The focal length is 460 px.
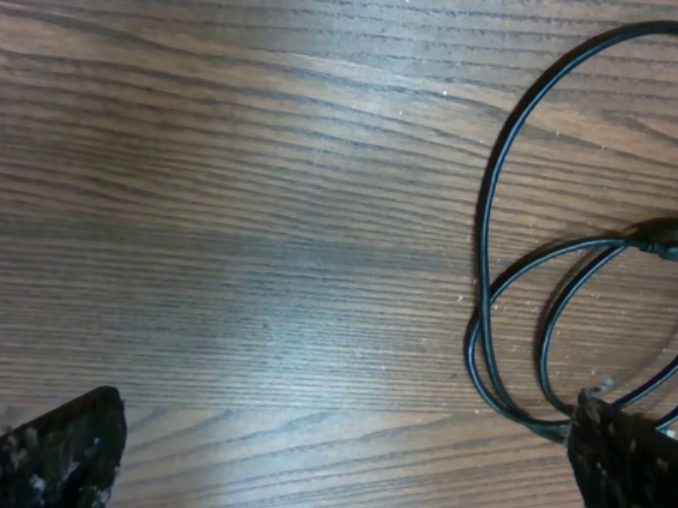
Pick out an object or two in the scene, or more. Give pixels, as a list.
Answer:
- cable [591, 270]

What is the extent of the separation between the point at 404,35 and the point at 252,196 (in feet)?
0.28

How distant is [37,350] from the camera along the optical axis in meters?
0.20

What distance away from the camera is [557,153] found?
0.20 m

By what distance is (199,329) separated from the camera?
0.679 ft

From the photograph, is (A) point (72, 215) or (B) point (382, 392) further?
(B) point (382, 392)

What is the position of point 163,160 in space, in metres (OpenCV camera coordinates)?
(-0.067, -0.036, 0.178)

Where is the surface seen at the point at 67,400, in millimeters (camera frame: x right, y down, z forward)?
(-124, 67, 211)

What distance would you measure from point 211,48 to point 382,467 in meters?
0.22

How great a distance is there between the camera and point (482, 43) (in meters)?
0.18

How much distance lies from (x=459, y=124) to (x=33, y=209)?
0.17m

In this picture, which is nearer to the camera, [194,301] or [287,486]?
[194,301]

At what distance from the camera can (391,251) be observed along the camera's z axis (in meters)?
0.20

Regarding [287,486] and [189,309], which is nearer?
[189,309]

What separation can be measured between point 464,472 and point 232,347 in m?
0.16

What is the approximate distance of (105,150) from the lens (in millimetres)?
174

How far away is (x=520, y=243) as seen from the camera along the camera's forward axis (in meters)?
0.21

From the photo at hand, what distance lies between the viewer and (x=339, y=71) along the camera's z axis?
17.4cm
